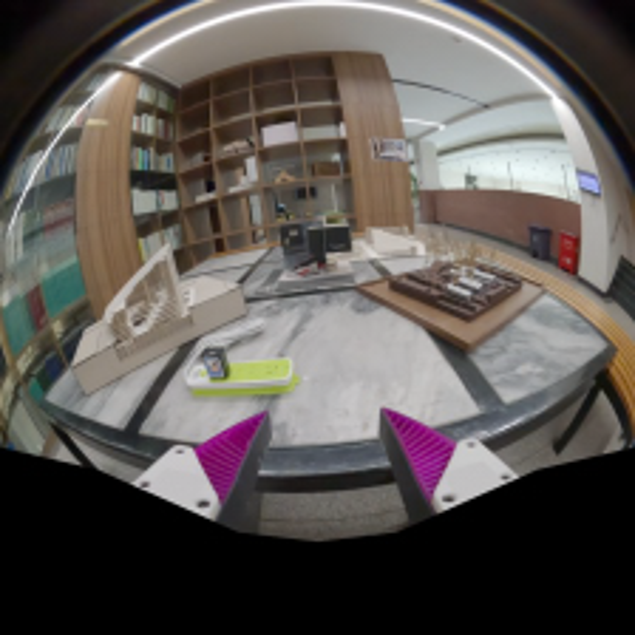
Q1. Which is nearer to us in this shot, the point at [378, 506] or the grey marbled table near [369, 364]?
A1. grey marbled table near [369, 364]

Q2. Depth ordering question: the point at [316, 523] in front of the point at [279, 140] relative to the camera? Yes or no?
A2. yes

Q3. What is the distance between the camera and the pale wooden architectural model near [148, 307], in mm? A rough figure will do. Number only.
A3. 569

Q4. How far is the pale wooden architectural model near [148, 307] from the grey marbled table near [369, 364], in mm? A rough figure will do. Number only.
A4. 587

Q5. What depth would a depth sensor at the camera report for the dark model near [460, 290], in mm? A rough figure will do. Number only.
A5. 568

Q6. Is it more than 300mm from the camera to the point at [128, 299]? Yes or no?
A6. yes

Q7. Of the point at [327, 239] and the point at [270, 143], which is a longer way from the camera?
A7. point at [270, 143]

